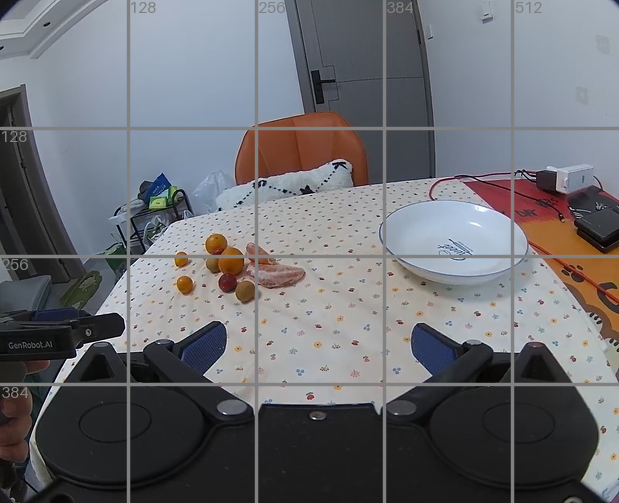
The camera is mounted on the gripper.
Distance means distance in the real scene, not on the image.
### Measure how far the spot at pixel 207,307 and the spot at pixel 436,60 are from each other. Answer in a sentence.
They're about 1915 mm apart.

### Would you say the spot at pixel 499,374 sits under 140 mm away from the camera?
Yes

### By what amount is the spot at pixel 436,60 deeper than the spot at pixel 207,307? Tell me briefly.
Roughly 1055 mm.

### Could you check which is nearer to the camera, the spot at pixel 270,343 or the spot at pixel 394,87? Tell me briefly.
Closer: the spot at pixel 270,343

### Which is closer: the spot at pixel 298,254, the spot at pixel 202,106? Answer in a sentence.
The spot at pixel 298,254 is closer to the camera.

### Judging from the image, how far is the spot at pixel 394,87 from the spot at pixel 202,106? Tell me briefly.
About 1333 mm.

